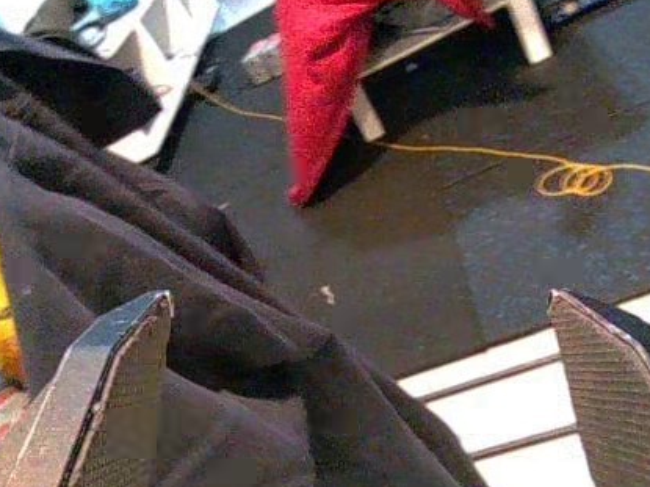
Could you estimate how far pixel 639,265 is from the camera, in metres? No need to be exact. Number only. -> 1.03
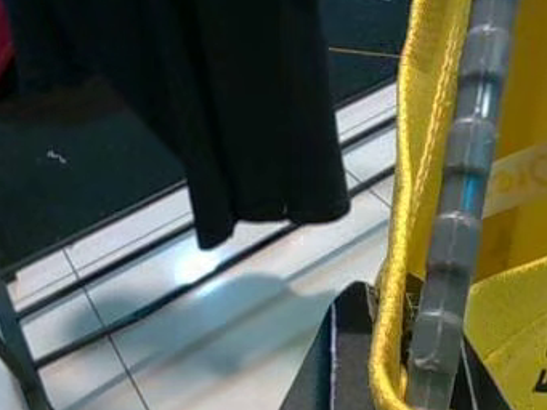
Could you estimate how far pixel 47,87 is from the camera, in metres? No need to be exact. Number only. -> 0.85
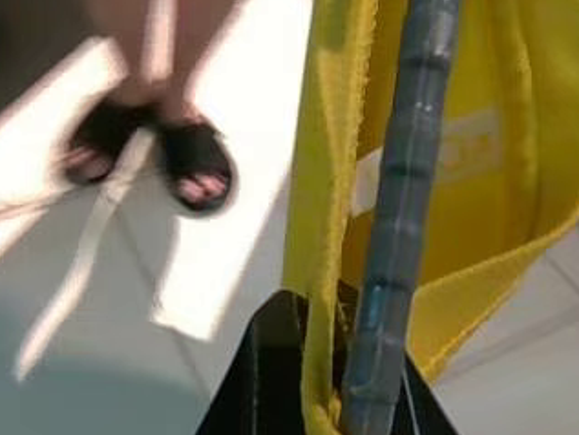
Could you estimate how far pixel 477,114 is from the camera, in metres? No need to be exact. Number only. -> 0.14
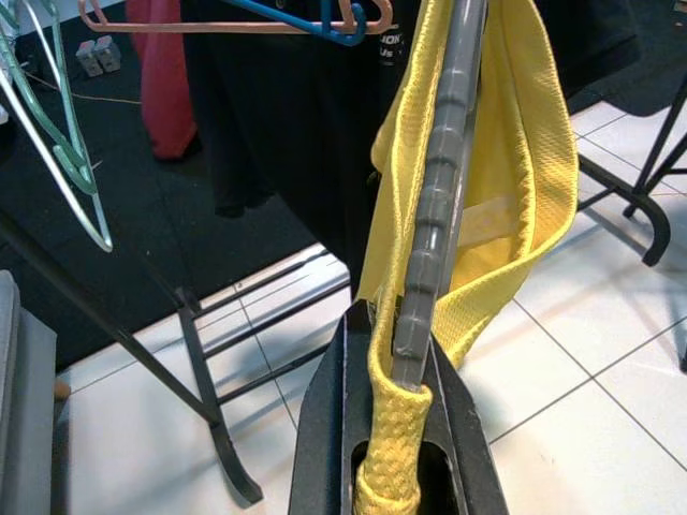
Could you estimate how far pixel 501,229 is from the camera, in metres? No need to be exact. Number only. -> 0.13
